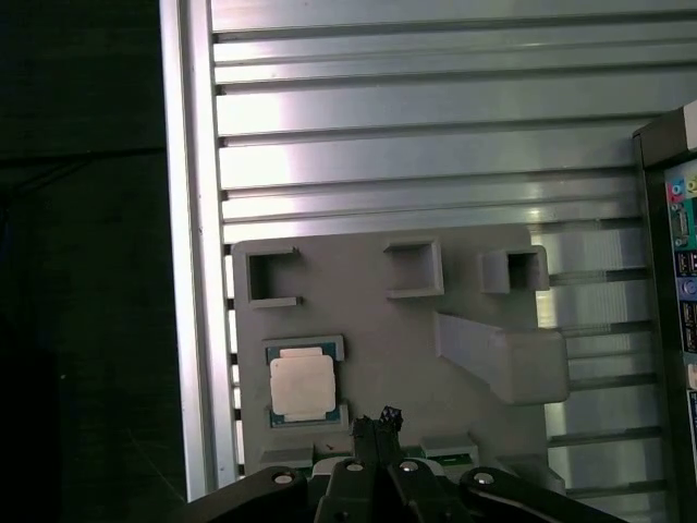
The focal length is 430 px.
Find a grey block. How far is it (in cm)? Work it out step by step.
Pixel: (524, 365)
Edge pixels: (495, 394), (505, 330)
Span in pixels = sqrt((505 - 495)^2 + (394 - 330)^2) = 65 px
True span ≈ 2.7 cm
Depth = focal length * true span / span in pixels = 430 * 2.7 / 65 = 17.9 cm
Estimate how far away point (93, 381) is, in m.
1.12
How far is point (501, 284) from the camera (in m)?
0.28
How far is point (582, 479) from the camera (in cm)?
31.9
